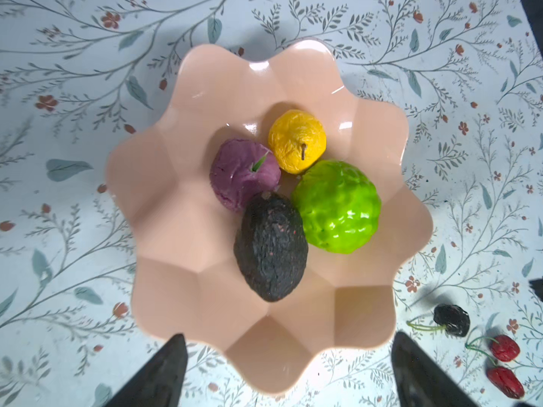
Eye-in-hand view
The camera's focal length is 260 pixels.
Suppose the purple fruit at <243, 177> gets carried past the bumpy lime-green ball to its far side. Would it go left or right across the image? Return JSON. -> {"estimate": "right"}
If an object at the centre and the peach-pink fruit bowl at <168, 195> were listed from left to right, would the peach-pink fruit bowl at <168, 195> be listed before or after the centre object? Return JSON. -> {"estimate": "before"}
An arrow in the image starts at the bumpy lime-green ball and ends at the purple fruit at <243, 177>. Ignoring vertical movement, which way does it point, left or right? Return JSON. -> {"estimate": "left"}
Which side edge, left or right, could the peach-pink fruit bowl at <168, 195> reach only after the longer sideways trip? Return JSON. -> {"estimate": "right"}
